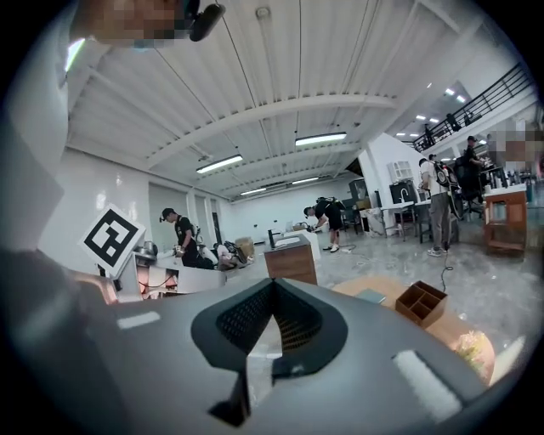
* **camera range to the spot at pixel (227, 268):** 305.1 centimeters
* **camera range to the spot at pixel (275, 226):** 452.4 centimeters
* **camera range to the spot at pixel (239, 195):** 457.6 centimeters
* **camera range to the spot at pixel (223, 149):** 270.4 centimeters
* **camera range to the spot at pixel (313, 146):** 327.3 centimeters
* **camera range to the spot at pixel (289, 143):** 299.8 centimeters
